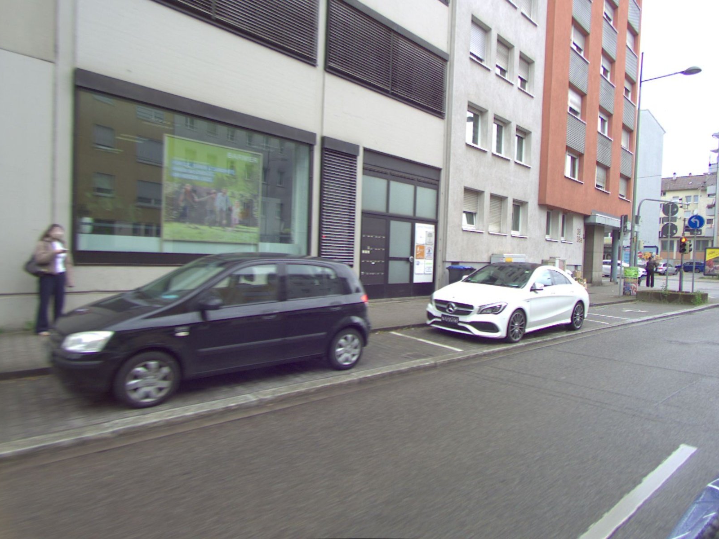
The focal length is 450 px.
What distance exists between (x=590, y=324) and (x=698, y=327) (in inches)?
109

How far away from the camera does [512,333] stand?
26.2 feet

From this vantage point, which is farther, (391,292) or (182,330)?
(391,292)

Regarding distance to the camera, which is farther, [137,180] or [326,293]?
[137,180]

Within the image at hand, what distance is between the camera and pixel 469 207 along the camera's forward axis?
1538 cm

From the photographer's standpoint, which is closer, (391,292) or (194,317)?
(194,317)

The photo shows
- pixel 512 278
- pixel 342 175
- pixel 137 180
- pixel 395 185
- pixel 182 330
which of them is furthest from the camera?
pixel 137 180

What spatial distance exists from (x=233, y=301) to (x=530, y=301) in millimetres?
5765

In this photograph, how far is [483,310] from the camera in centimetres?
794

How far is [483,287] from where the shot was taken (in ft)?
28.0

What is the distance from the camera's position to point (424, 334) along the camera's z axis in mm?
8310

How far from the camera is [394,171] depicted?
12733 millimetres

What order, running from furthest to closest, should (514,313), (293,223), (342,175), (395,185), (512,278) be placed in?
1. (395,185)
2. (342,175)
3. (293,223)
4. (512,278)
5. (514,313)

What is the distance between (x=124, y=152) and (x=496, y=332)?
10.8 meters

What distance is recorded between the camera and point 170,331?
14.3 feet

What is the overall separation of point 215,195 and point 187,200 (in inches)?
23.9

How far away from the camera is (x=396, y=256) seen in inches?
505

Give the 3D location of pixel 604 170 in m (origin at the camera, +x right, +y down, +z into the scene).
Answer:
(13.02, -5.07, 23.48)

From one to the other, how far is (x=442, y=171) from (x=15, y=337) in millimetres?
11455

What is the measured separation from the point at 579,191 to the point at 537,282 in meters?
14.3

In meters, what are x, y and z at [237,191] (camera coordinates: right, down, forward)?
(-2.57, -1.59, 9.45)

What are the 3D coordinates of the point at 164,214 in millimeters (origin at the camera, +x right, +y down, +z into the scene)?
(-3686, -1010, 8477)

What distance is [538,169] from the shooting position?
1829 cm
